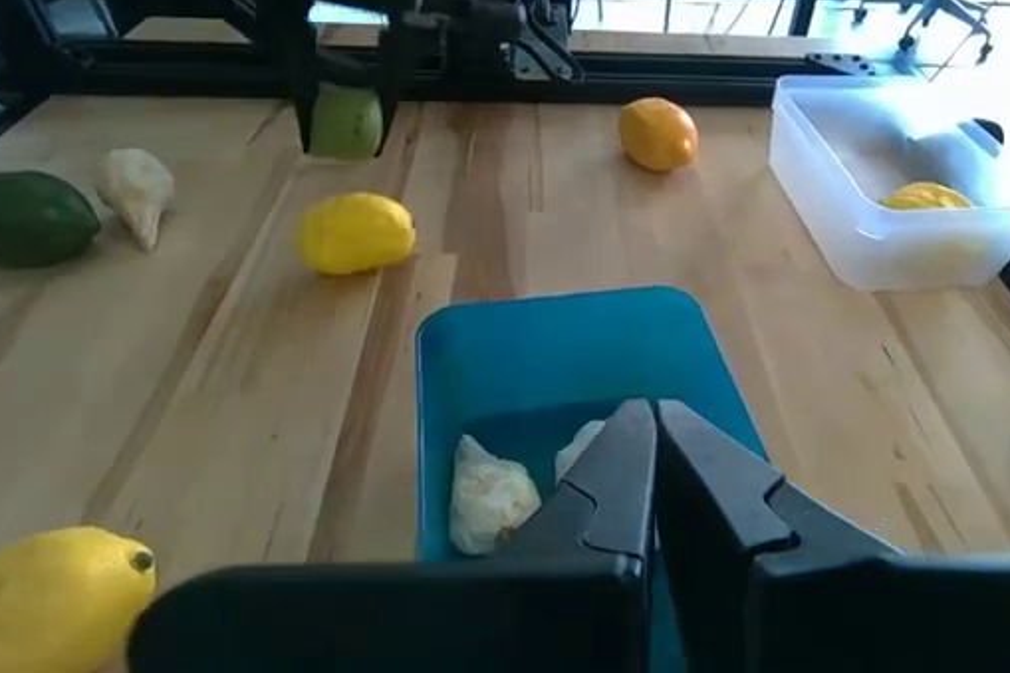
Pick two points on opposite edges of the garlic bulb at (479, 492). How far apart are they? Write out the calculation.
True span ≈ 3.4 cm
Edges: (448, 524), (511, 460)
Span in pixels = √((511 − 448)² + (524 − 460)²) = 90 px
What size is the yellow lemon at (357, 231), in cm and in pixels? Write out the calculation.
True span ≈ 6.7 cm
Edges: (299, 245), (411, 220)
Span in pixels = √((411 − 299)² + (245 − 220)²) = 115 px
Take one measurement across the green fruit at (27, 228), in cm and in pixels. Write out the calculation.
True span ≈ 5.5 cm
Edges: (27, 171), (27, 267)
Span in pixels = 267 − 171 = 96 px
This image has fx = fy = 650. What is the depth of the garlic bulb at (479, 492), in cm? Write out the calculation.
Depth = focal length × true span / span in pixels = 650 × 3.4 / 90 = 24.6 cm
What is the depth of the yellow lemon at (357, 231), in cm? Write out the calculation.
Depth = focal length × true span / span in pixels = 650 × 6.7 / 115 = 37.9 cm
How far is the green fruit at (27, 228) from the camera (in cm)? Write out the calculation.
Depth = focal length × true span / span in pixels = 650 × 5.5 / 96 = 37.2 cm
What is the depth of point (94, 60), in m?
0.538
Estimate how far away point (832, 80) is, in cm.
51.0
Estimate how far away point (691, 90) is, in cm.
58.8
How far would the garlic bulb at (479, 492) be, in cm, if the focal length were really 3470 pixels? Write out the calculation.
Depth = focal length × true span / span in pixels = 3470 × 3.4 / 90 = 131.1 cm
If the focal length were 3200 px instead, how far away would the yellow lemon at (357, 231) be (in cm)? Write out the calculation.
Depth = focal length × true span / span in pixels = 3200 × 6.7 / 115 = 186.4 cm
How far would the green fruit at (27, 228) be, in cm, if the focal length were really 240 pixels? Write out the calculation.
Depth = focal length × true span / span in pixels = 240 × 5.5 / 96 = 13.8 cm
